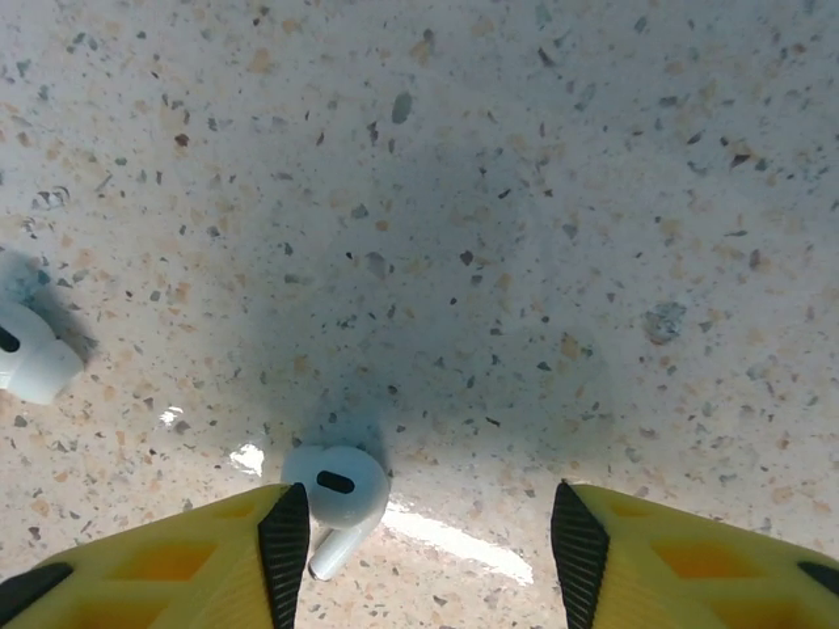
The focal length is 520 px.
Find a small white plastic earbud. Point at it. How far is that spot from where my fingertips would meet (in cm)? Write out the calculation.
Where the fingertips would meet: pixel (429, 510), depth ≈ 9.3 cm
Small white plastic earbud: pixel (348, 488), depth ≈ 9.2 cm
Ahead = object depth - fingertip depth = 9.2 - 9.3 = -0.1 cm
Right of the fingertips ≈ -1.5 cm
Down from the fingertips ≈ -0.4 cm
Distance = √(ahead² + right² + down²) = √((-0.1)² + (-1.5)² + (-0.4)²) = 1.6 cm
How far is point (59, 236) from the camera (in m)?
0.10
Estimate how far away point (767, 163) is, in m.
0.09
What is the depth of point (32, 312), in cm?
9.7
